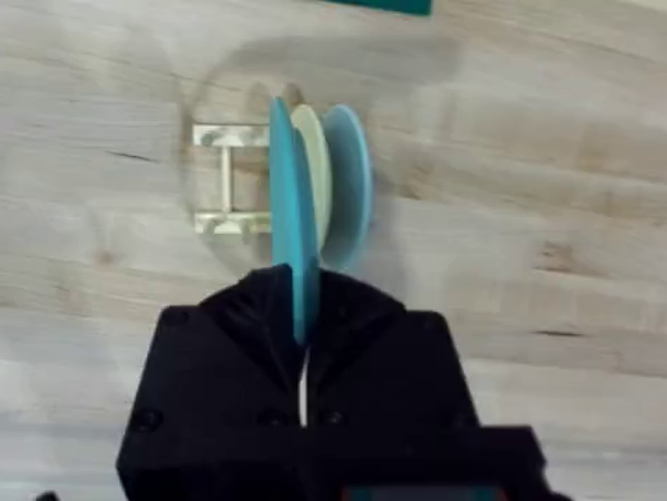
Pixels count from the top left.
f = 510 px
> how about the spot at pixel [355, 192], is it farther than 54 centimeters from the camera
Nope.
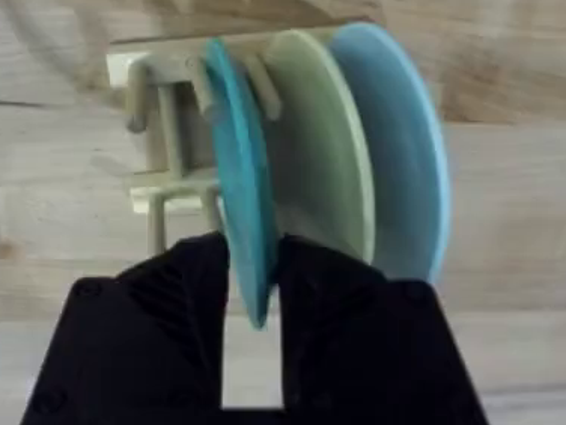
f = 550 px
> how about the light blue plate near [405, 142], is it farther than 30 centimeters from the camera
Nope.
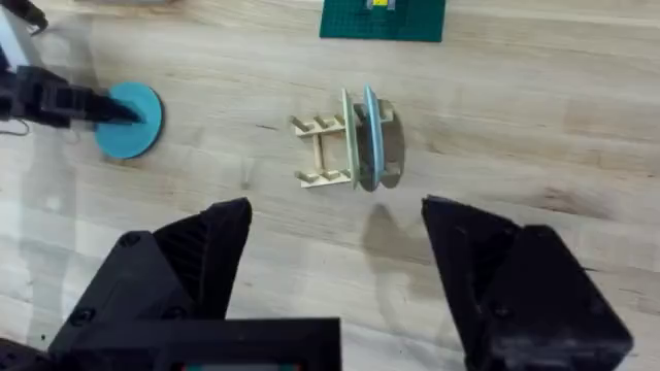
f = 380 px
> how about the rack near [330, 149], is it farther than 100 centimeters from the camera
Nope.
